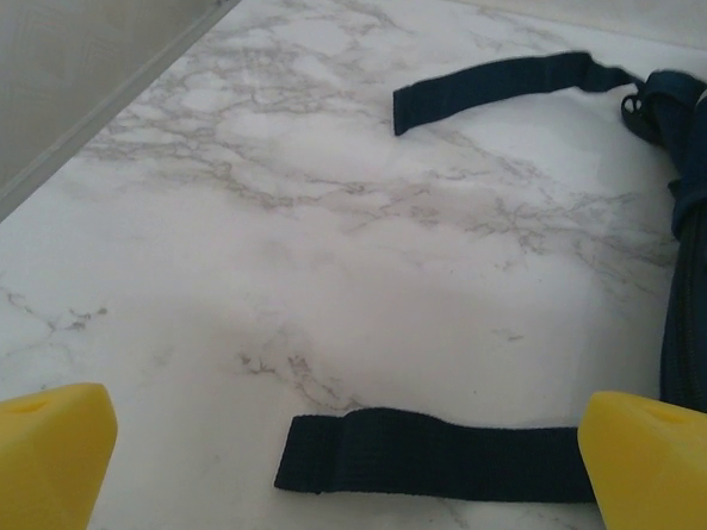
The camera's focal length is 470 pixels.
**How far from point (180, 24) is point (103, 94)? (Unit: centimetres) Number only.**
9.7

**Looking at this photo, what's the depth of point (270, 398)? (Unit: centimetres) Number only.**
17.7

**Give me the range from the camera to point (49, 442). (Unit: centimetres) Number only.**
7.4

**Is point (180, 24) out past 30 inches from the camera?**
no

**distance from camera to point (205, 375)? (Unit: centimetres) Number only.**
18.0

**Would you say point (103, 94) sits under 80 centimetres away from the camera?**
yes

